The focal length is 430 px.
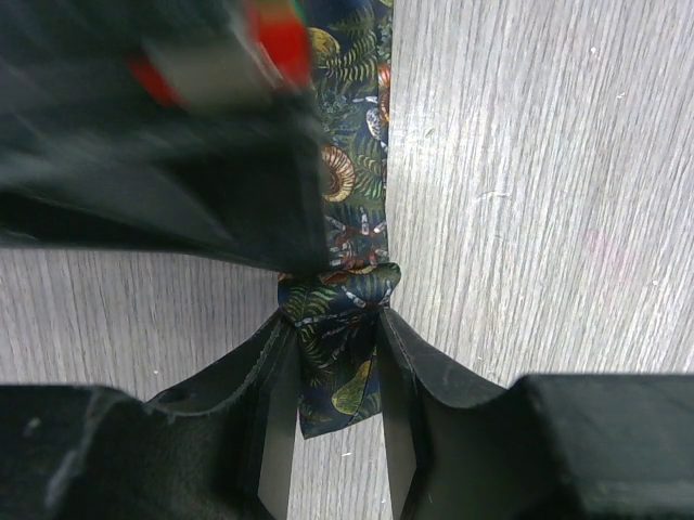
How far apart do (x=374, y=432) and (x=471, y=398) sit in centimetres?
11.9

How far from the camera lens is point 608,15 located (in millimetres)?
134

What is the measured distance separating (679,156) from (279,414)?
16.3 cm

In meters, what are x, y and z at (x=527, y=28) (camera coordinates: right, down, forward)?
(0.057, -0.074, 0.133)

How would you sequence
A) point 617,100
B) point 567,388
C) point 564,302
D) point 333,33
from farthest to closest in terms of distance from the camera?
point 564,302, point 617,100, point 333,33, point 567,388

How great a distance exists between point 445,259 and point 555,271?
0.045 meters

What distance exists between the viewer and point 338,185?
13.2 cm

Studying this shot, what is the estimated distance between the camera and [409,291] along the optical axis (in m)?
0.159

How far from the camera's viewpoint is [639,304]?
17.0cm

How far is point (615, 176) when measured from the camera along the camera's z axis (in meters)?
0.152

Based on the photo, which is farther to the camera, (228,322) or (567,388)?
(228,322)

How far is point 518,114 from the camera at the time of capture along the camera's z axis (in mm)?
141

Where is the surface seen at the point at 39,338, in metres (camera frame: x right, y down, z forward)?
(-0.111, 0.027, 0.151)

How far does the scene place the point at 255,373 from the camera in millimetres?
85

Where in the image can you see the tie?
(351, 195)

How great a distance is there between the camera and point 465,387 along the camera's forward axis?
7.6 cm

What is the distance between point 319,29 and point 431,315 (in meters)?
0.104

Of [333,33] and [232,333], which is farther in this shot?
[232,333]
